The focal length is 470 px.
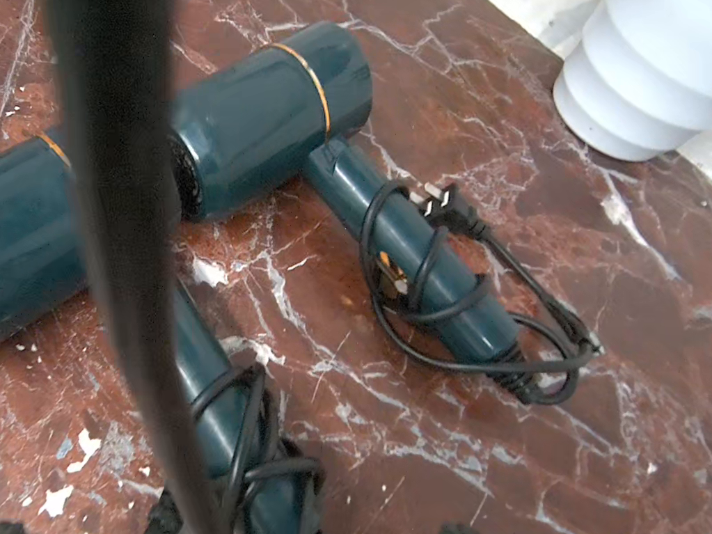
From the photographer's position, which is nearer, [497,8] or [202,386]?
[202,386]

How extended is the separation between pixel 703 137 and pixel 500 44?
161 millimetres

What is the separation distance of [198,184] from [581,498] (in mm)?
238

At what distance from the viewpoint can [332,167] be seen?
0.26 m

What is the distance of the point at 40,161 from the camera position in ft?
0.55

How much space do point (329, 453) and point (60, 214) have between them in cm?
15.8

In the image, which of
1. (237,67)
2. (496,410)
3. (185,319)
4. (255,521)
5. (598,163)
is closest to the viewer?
(255,521)

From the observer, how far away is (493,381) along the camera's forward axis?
282 millimetres

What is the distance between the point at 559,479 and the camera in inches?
10.64

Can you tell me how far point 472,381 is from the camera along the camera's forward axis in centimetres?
27.7

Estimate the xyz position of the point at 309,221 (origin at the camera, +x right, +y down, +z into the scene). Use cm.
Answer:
(-3.0, -2.5, 28.4)

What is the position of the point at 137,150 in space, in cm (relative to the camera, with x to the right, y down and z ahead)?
(-1.6, -0.8, 3.3)

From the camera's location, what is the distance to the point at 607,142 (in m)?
0.40

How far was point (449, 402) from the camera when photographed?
0.27 meters

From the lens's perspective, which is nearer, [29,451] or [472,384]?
[29,451]

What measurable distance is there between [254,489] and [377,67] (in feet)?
1.00

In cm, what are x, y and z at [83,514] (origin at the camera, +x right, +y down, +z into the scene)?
(-11.2, 9.7, 17.0)

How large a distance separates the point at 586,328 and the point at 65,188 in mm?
274

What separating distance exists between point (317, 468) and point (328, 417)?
0.05m

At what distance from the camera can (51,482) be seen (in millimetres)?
170

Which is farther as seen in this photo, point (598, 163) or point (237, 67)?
point (598, 163)

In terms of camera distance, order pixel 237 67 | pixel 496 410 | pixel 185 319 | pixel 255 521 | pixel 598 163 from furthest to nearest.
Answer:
pixel 598 163 > pixel 496 410 > pixel 237 67 > pixel 185 319 > pixel 255 521

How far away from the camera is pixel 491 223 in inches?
13.34
